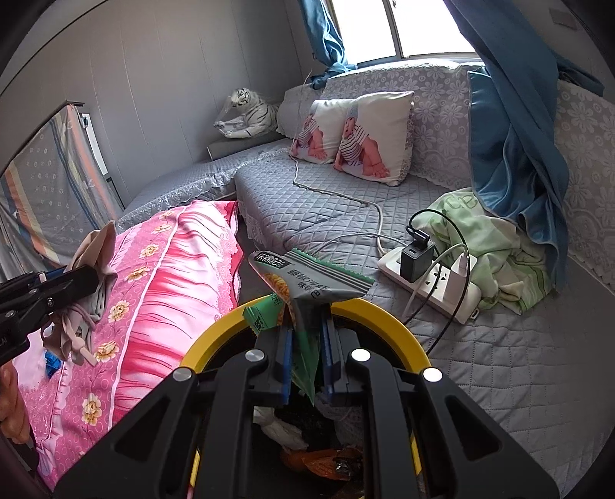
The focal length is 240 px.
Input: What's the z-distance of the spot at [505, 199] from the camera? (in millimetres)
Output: 359 millimetres.
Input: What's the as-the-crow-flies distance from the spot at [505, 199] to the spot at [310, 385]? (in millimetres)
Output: 517 millimetres.
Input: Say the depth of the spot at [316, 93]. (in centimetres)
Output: 143.4 centimetres.
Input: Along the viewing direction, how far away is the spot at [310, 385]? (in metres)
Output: 0.101 metres.
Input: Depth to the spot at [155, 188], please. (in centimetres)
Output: 161.3 centimetres.
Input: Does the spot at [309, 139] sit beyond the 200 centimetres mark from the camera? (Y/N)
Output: N.
